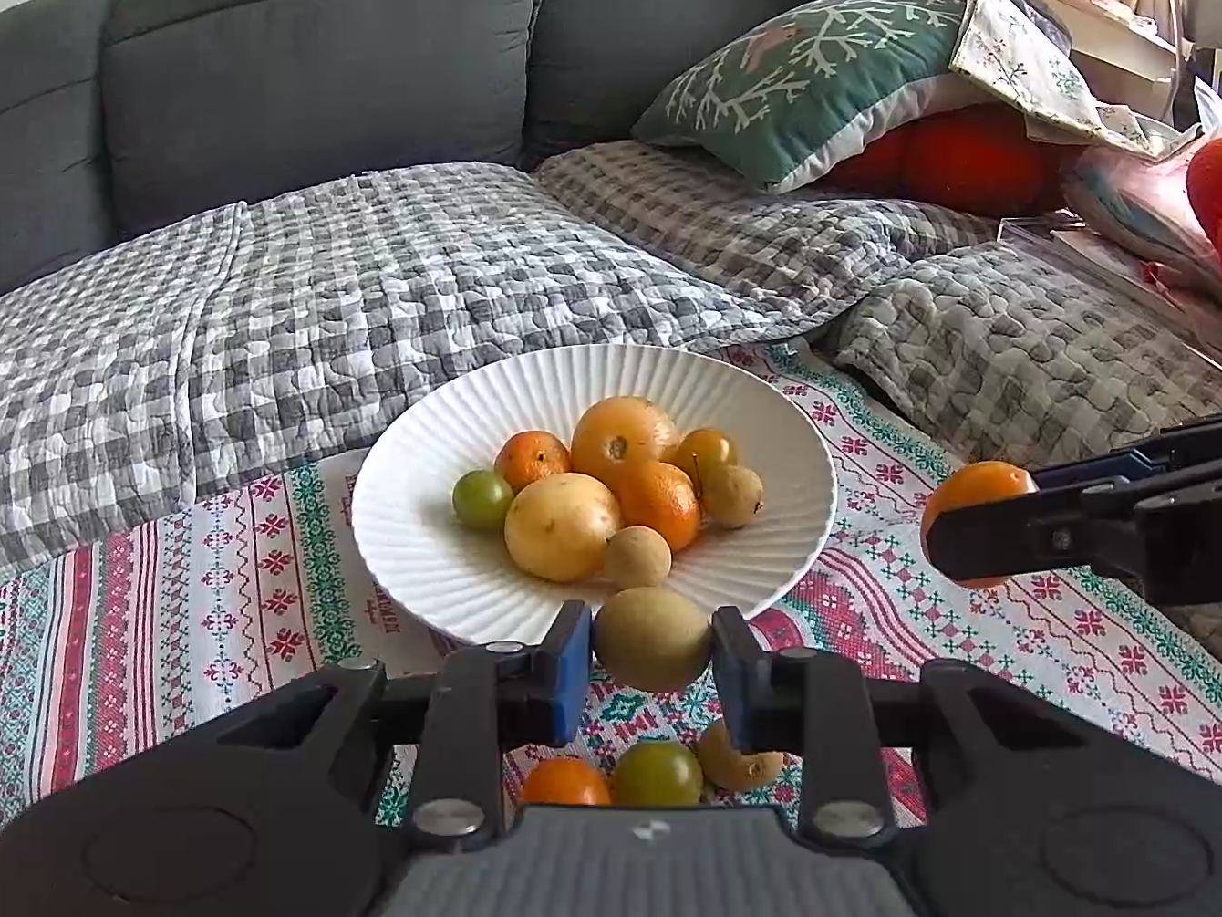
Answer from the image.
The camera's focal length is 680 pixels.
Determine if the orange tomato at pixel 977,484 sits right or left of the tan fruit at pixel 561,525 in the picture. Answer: right
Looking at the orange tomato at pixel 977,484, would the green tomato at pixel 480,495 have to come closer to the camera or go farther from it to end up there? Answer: closer
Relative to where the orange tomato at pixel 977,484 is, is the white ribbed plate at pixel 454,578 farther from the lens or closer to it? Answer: farther
